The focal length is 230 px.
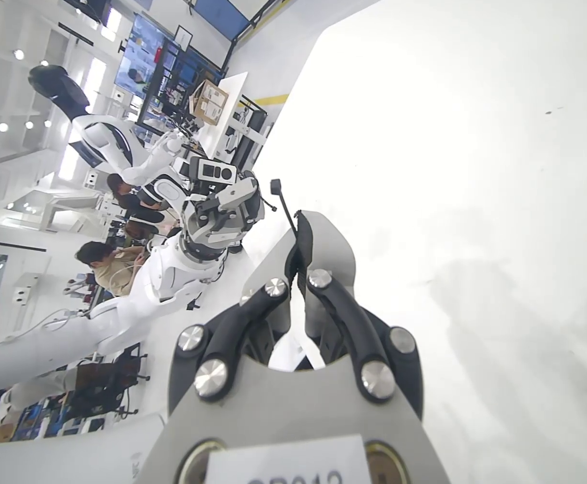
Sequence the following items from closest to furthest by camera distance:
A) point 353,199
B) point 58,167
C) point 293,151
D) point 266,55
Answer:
point 353,199 → point 293,151 → point 266,55 → point 58,167

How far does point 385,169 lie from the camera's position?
11.25 inches

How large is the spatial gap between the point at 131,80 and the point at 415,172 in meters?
5.501

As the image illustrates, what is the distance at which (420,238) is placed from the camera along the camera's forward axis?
9.15 inches

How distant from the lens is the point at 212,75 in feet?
12.294

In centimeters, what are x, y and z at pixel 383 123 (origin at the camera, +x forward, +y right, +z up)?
(30.3, 13.6, 17.6)

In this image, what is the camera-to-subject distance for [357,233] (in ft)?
0.976

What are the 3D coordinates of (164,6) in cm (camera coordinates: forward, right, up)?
(348.0, -216.8, 397.6)

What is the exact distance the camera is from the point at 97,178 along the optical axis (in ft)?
17.446

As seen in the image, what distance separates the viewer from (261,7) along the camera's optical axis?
2.978m

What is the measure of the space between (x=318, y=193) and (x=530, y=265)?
27.6 cm

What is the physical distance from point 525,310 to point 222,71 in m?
5.346

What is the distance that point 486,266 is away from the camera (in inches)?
7.28

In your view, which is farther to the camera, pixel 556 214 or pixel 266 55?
pixel 266 55

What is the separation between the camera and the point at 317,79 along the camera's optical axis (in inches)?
18.53

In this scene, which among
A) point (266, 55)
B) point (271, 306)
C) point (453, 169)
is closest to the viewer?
point (271, 306)

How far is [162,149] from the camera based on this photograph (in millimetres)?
1316

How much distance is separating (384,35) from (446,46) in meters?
0.140

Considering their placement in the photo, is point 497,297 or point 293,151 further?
point 293,151

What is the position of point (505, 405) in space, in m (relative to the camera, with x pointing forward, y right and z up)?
(0.160, 0.158, -0.121)

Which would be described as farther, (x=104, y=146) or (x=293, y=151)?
(x=104, y=146)

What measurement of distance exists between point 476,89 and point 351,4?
2045 mm

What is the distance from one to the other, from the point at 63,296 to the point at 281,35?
5765 millimetres
